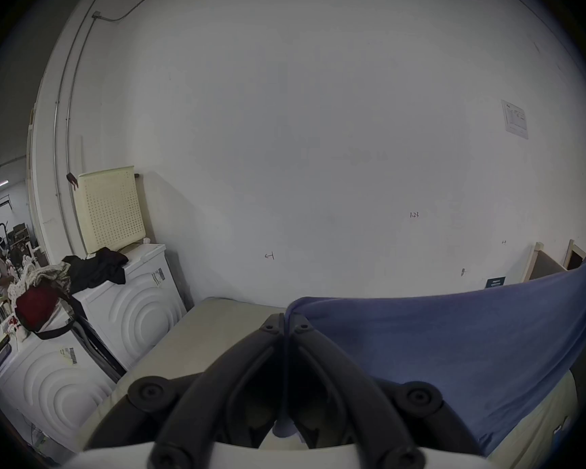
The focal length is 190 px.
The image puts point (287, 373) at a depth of 85 millimetres.
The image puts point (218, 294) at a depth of 1090 millimetres.
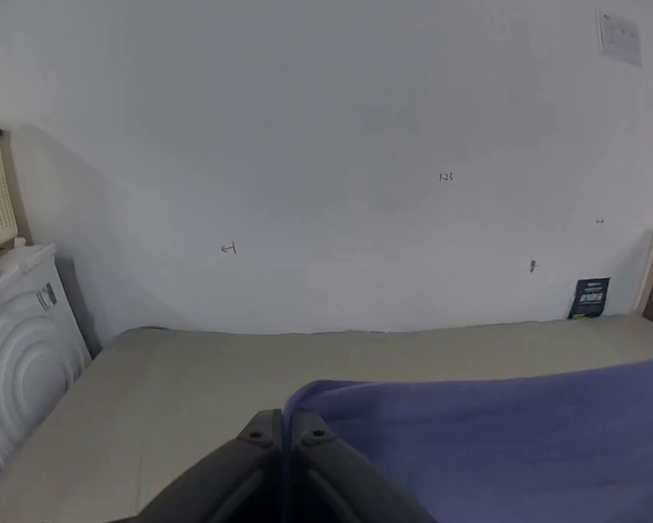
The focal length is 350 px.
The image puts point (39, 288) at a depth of 833 millimetres.
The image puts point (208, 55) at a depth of 819 millimetres.
